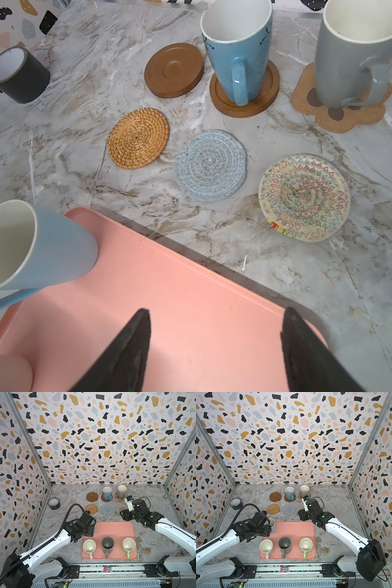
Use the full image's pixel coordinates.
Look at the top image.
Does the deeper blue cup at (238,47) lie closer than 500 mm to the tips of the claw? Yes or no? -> yes
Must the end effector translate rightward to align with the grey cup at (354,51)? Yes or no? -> yes
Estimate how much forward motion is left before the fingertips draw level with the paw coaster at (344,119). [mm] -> The paw coaster at (344,119) lies ahead of the gripper tips, along the gripper axis, by 240 mm.
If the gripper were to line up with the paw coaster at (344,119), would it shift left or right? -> To line up with the paw coaster at (344,119), the gripper must shift right.
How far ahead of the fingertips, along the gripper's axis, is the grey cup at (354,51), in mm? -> The forward offset of the grey cup at (354,51) from the gripper's fingertips along the tool axis is 185 mm.
